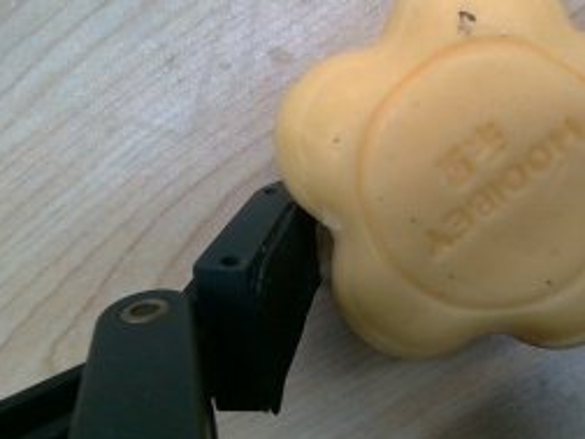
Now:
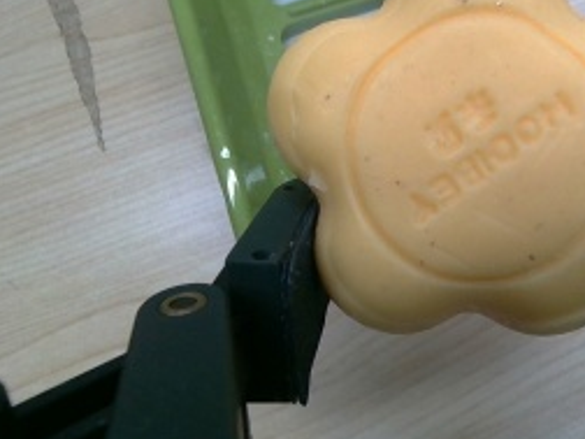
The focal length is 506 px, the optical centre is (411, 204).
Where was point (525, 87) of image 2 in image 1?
moved
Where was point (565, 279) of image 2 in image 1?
moved
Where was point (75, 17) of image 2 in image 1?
out of view
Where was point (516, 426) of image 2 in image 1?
[18, 155]
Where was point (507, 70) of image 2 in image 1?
moved
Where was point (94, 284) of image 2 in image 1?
out of view
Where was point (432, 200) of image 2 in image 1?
moved
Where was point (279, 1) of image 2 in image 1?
out of view
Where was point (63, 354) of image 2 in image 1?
out of view
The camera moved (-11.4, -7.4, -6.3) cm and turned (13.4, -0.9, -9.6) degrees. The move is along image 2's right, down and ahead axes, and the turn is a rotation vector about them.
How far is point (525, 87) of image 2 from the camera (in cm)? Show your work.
Match in image 1: it moved, so can't triangulate
Estimated depth ≈ 5.9 cm
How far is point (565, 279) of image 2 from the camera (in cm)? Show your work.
Match in image 1: it moved, so can't triangulate
Estimated depth ≈ 6.7 cm
